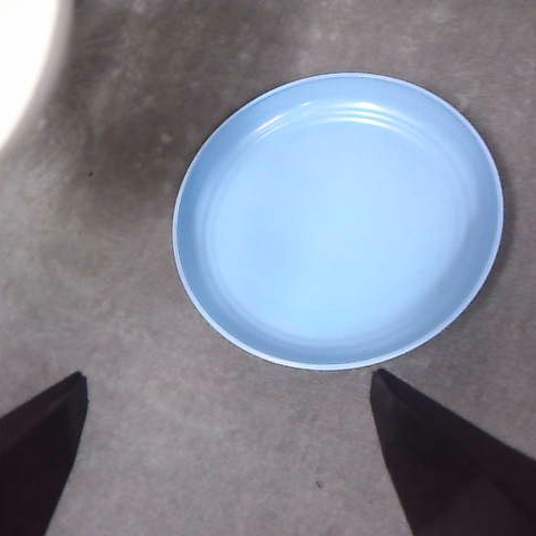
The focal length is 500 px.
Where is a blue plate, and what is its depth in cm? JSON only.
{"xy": [337, 222], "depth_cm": 32.6}
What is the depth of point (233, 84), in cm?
39.7
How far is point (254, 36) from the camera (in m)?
0.408
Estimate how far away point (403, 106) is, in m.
0.328
